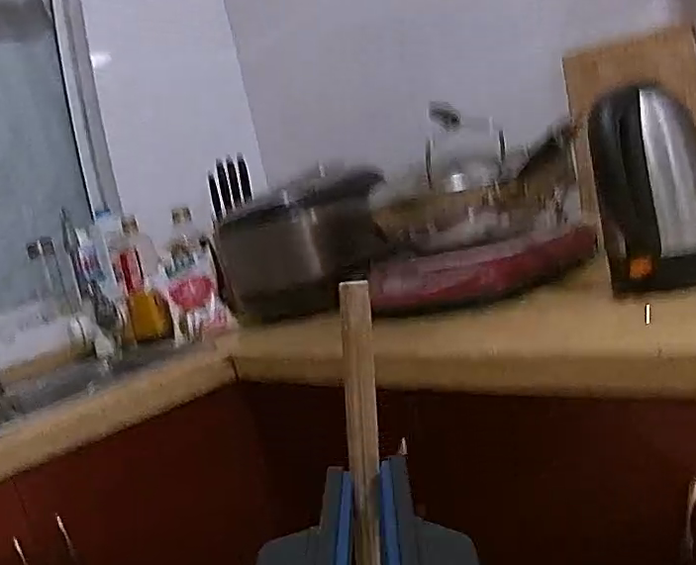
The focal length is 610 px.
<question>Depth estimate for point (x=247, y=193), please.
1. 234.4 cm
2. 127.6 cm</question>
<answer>2</answer>
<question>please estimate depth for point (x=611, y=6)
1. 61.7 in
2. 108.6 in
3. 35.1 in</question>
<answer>3</answer>
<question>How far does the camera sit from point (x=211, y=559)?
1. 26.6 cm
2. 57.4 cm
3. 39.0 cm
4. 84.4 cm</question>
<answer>4</answer>
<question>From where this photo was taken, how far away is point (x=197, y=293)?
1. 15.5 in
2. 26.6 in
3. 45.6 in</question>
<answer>3</answer>
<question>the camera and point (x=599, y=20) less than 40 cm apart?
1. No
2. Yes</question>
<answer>1</answer>
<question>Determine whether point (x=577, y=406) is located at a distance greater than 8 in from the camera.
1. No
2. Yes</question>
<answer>2</answer>
